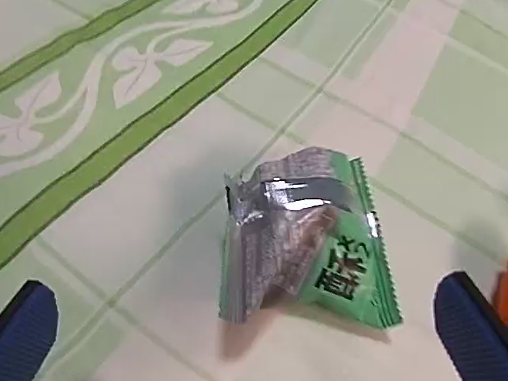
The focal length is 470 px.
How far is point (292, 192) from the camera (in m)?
0.17
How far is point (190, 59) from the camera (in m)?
0.28
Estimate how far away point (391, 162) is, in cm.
24.7
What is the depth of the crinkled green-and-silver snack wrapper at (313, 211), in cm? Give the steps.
Physical span ~ 5.9 cm
Edges: (310, 303), (316, 148)
Apparent span = sqrt((316 - 310)**2 + (303 - 148)**2) = 155 px
Depth = focal length * physical span / apparent span = 470 * 5.9 / 155 = 17.9 cm
